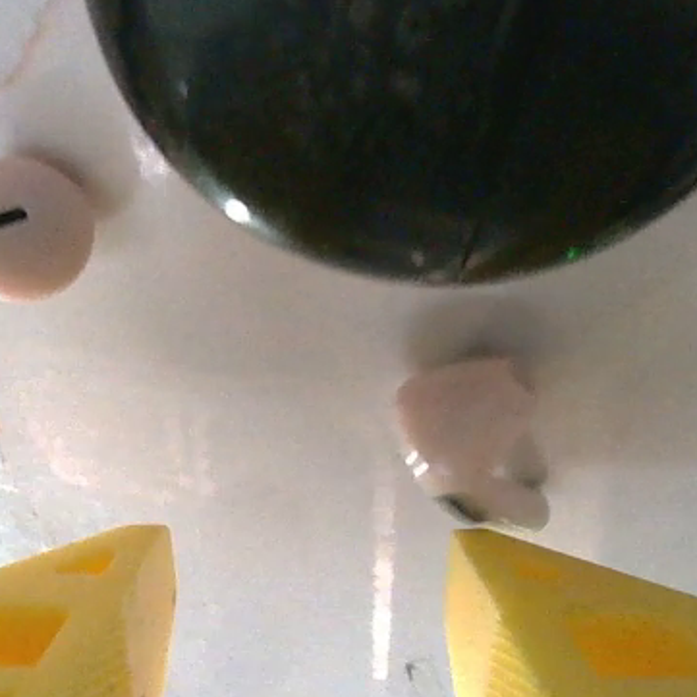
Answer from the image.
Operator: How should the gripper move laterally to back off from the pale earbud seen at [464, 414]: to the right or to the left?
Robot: Left
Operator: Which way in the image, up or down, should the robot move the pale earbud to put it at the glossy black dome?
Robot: Up
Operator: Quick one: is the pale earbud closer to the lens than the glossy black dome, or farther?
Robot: Farther
